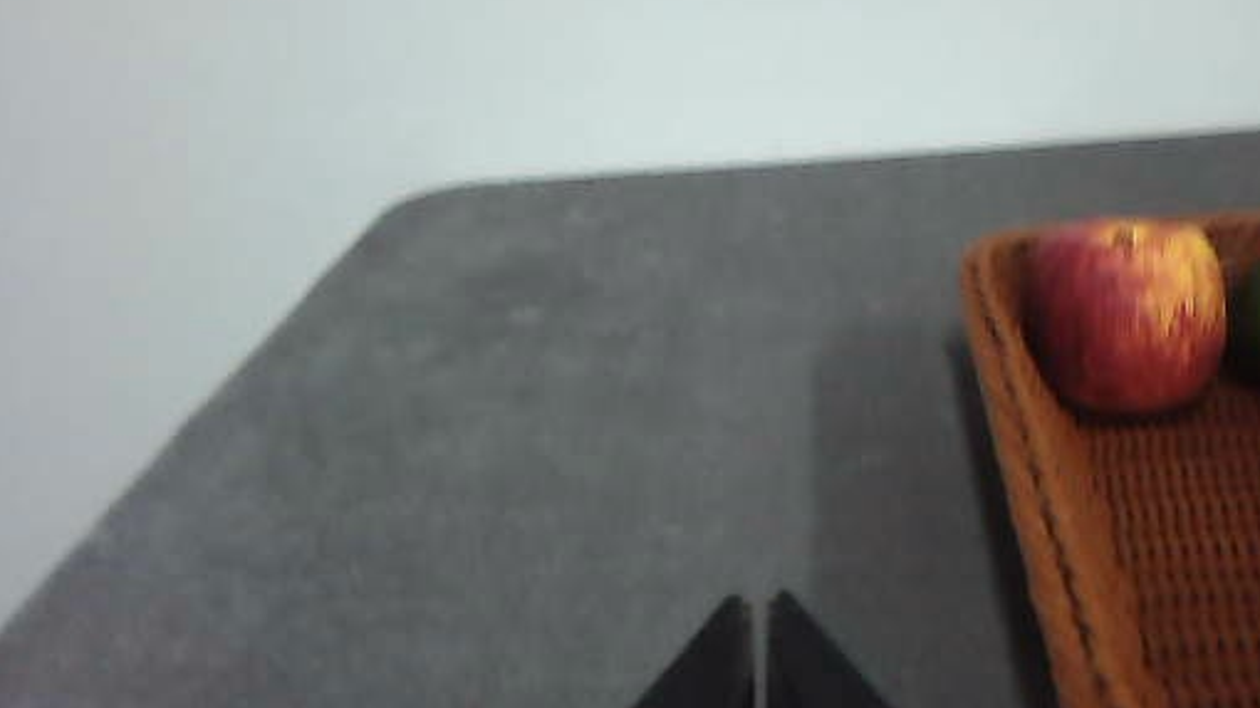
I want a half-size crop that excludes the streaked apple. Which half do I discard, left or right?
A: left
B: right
B
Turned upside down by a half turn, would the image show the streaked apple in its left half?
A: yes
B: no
A
